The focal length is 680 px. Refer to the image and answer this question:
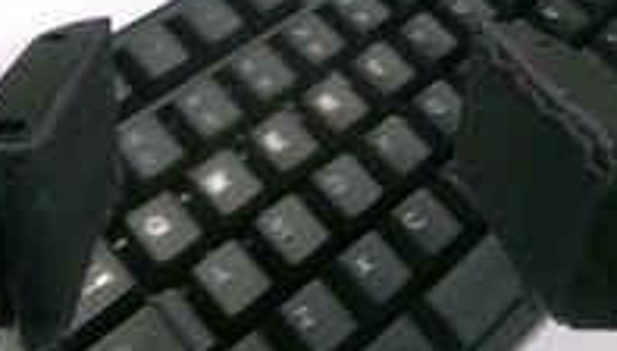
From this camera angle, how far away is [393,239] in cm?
17.1

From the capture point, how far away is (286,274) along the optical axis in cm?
16.0

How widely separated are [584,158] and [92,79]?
0.07 meters

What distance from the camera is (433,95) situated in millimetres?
188

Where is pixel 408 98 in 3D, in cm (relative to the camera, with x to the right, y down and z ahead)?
(2.8, -2.2, 19.3)

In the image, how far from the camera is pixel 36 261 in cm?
8.0

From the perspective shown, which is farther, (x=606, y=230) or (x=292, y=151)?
(x=292, y=151)

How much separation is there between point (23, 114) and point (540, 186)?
0.07 meters

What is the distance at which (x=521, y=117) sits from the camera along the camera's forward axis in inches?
3.85

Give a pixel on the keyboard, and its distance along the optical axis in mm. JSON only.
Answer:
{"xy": [364, 73], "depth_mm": 187}

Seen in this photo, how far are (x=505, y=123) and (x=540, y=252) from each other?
0.02 m

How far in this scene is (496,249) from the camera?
6.85 inches

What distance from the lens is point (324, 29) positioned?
19.1 centimetres

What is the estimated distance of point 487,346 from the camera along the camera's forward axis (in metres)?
0.17

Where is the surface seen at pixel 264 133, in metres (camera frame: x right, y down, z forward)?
(-0.011, -0.011, 0.172)

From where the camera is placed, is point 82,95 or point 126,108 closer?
point 82,95

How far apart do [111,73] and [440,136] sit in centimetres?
10.4

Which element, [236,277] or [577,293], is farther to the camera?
[236,277]
